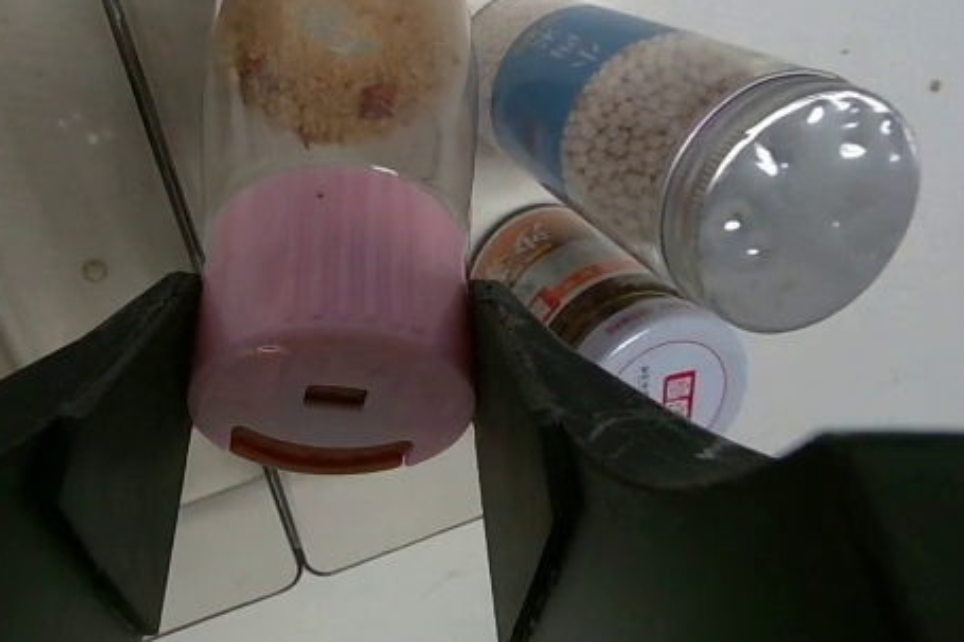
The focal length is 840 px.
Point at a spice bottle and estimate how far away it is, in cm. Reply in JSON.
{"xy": [746, 172], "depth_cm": 16.9}
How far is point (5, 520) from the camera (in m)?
0.07
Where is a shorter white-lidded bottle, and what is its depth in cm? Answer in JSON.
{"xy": [577, 280], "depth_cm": 28.0}
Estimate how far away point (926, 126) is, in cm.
37.1
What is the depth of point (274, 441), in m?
0.14
